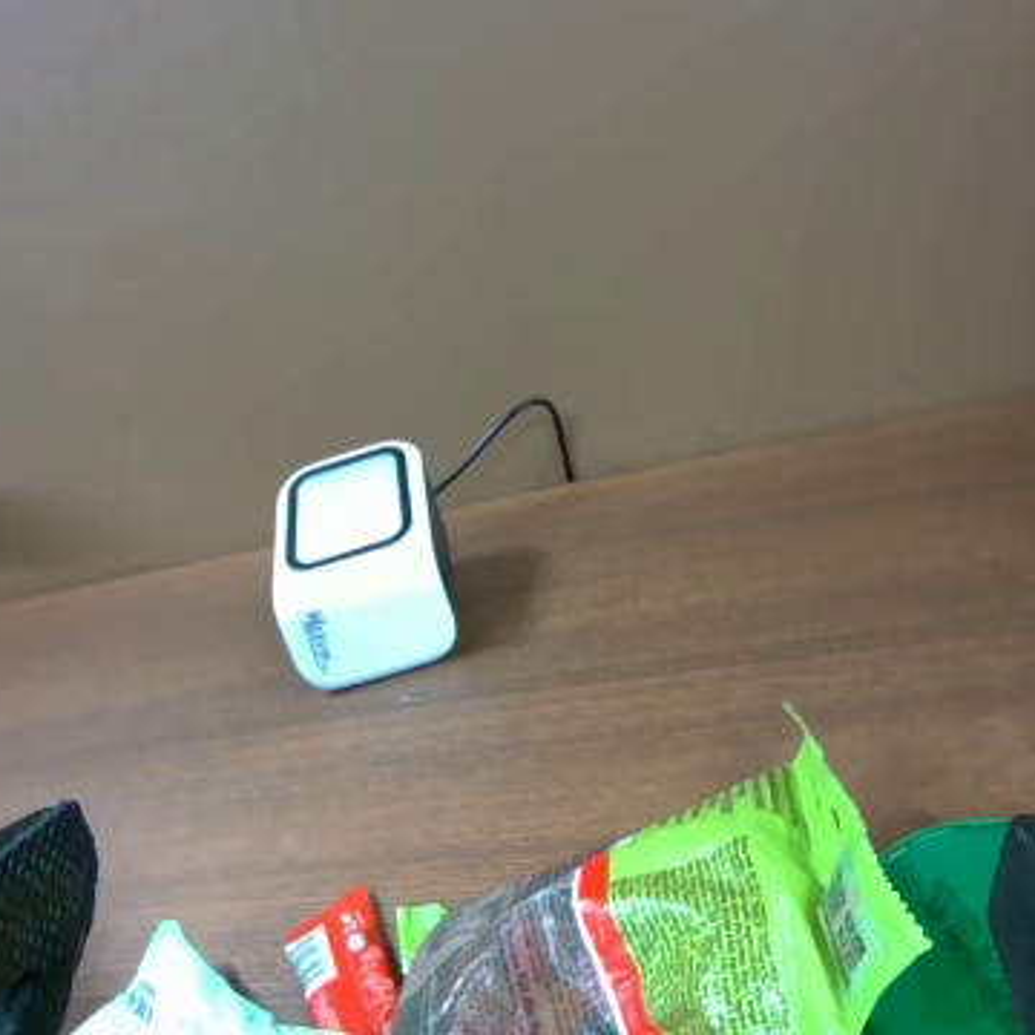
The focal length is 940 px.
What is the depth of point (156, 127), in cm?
56.6
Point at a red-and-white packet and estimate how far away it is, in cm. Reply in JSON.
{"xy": [337, 938], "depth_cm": 33.5}
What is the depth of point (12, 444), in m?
0.696
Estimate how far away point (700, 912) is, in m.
0.219
